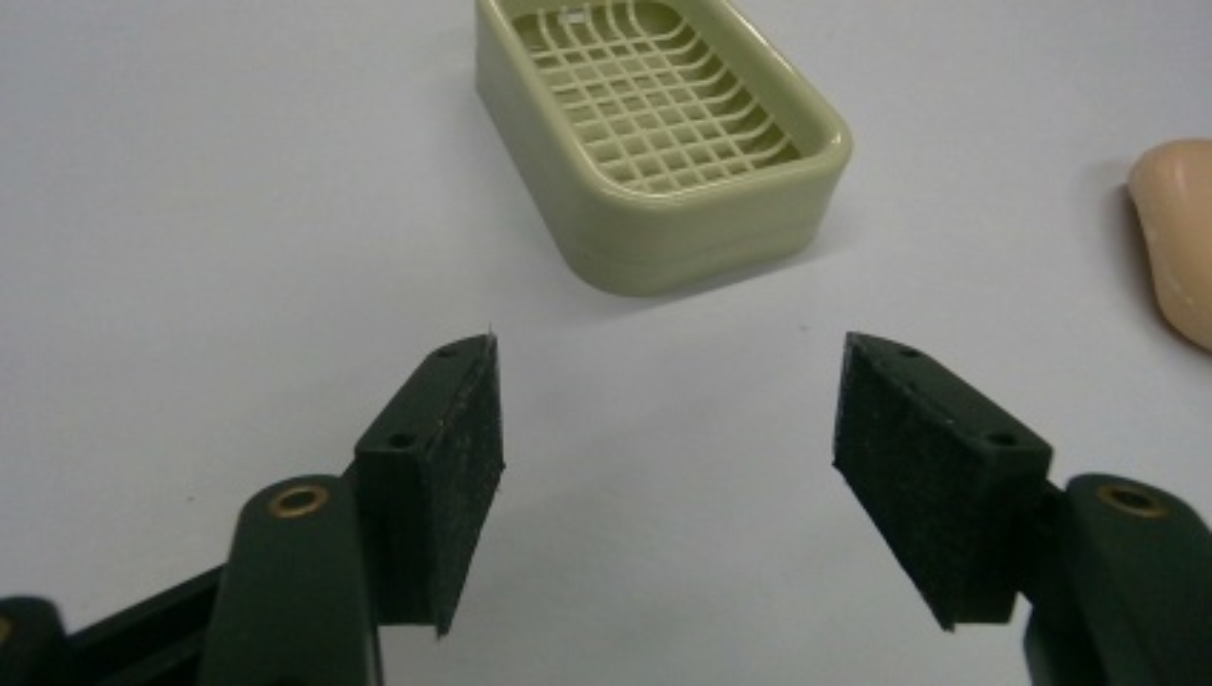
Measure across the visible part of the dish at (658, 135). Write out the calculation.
True size ≈ 10.4 cm
Edge pixels: (507, 148), (850, 148)
Size in pixels = 850 − 507 = 343 px
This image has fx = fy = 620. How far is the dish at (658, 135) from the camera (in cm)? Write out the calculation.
Depth = focal length × true size / size in pixels = 620 × 10.4 / 343 = 18.8 cm
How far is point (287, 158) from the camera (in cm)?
19.5
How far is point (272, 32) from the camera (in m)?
0.231
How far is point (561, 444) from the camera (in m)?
0.151
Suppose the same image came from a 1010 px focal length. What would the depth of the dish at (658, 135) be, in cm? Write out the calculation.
Depth = focal length × true size / size in pixels = 1010 × 10.4 / 343 = 30.6 cm
